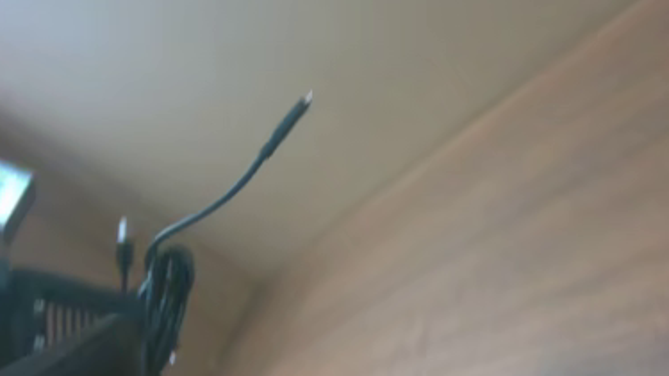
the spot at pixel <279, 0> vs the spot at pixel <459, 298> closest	the spot at pixel <459, 298>
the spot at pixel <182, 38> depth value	0.818 metres
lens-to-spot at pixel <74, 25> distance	0.882 metres
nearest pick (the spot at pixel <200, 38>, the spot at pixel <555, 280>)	the spot at pixel <555, 280>
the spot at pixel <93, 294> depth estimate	0.366 metres
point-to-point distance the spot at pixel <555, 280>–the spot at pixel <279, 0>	0.491 metres
